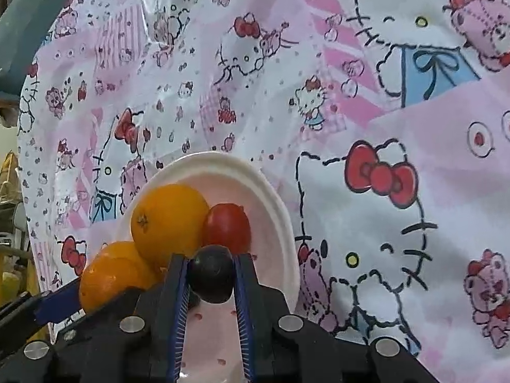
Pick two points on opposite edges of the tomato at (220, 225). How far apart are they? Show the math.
Actual size ≈ 3.2 cm
Edge pixels: (204, 221), (251, 233)
Size in the image = sqrt((251 - 204)^2 + (233 - 221)^2) = 49 px
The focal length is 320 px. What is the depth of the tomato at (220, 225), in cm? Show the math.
Distance from the camera = focal length * actual size / size in the image = 320 * 3.2 / 49 = 20.9 cm
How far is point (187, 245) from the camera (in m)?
0.22
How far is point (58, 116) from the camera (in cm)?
45.6
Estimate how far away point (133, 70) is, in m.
0.39
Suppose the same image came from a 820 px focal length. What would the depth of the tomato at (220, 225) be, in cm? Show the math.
Distance from the camera = focal length * actual size / size in the image = 820 * 3.2 / 49 = 53.6 cm
